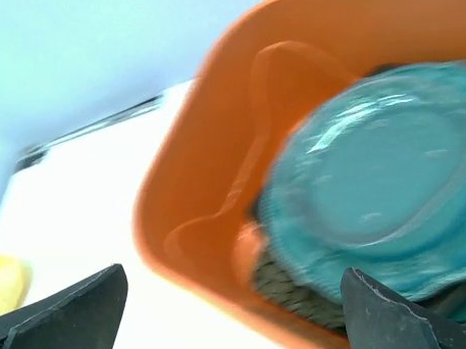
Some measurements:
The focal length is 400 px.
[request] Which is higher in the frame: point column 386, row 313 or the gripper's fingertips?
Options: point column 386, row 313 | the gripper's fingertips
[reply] the gripper's fingertips
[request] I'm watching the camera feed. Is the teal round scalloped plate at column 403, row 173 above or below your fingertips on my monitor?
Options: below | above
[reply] above
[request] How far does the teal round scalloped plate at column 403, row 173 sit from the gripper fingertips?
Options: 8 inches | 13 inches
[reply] 8 inches
